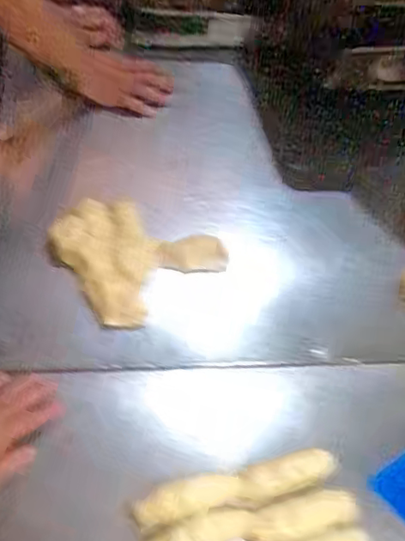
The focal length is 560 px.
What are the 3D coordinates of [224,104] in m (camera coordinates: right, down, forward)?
(0.038, -0.303, 1.075)

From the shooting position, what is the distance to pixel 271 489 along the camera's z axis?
549 millimetres

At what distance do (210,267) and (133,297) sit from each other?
0.124m

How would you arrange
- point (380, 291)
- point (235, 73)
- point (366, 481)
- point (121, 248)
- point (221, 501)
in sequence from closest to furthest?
1. point (221, 501)
2. point (366, 481)
3. point (121, 248)
4. point (380, 291)
5. point (235, 73)

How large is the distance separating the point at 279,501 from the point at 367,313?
34.8 centimetres

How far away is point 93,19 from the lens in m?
0.976

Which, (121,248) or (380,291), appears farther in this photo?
(380,291)

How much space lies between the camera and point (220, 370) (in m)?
0.661

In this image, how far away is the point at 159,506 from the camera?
1.727ft

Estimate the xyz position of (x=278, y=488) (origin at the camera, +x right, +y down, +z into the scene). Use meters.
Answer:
(0.076, 0.216, 0.549)

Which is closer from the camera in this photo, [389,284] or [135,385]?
[135,385]

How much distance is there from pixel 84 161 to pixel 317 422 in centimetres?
73.4

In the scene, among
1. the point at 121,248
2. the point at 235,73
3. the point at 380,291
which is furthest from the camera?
the point at 235,73

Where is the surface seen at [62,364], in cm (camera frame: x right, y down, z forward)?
(-16.4, 11.0, 63.5)

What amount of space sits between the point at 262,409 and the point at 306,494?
0.114 meters

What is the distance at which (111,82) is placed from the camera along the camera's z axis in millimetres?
993

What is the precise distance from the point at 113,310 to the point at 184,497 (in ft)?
0.798

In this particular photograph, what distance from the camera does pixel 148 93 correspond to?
96.4 cm

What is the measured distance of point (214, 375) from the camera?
65.7cm

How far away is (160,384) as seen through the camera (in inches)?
25.10

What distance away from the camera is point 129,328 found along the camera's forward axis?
665mm

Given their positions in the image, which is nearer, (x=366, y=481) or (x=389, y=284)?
(x=366, y=481)
